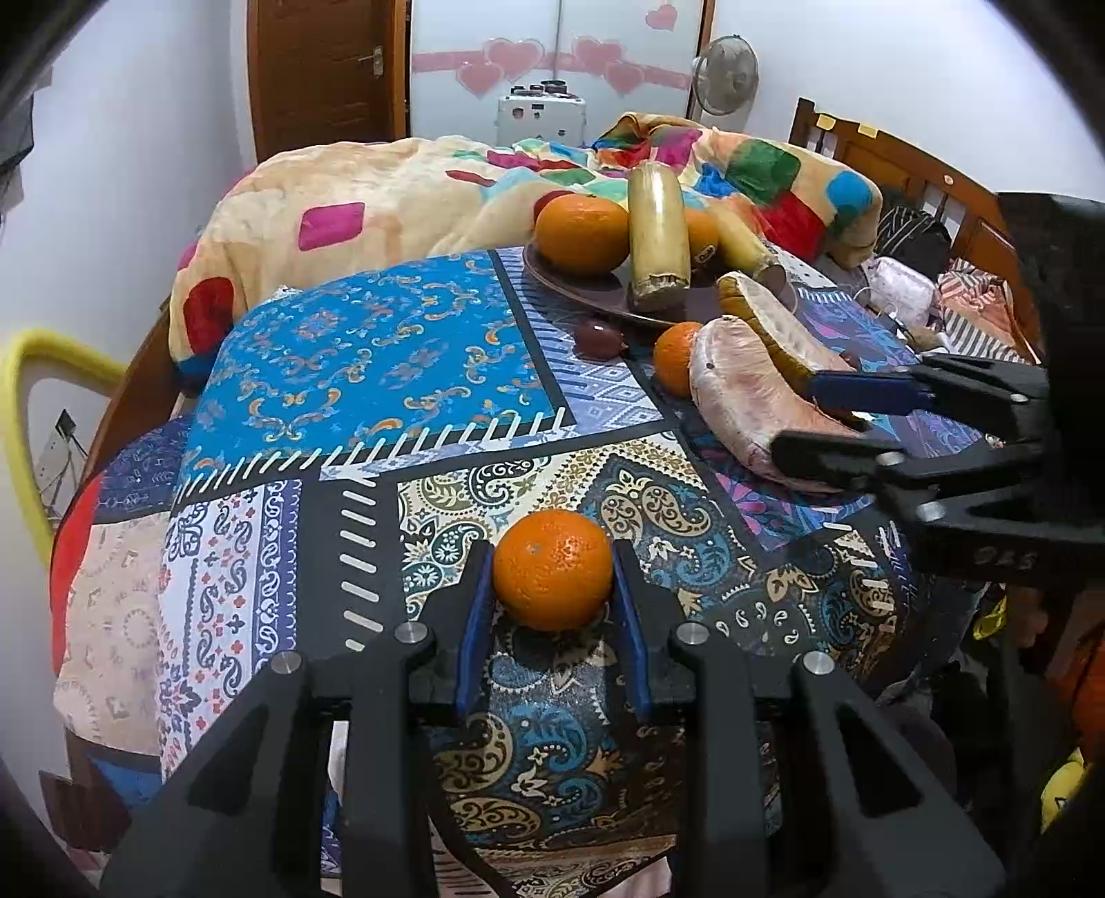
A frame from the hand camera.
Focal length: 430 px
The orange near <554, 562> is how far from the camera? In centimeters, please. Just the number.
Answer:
10.0
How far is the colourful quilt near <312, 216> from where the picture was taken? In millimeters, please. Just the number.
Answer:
438
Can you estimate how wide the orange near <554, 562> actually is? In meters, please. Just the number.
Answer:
0.030
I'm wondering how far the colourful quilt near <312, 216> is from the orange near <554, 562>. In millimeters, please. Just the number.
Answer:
574
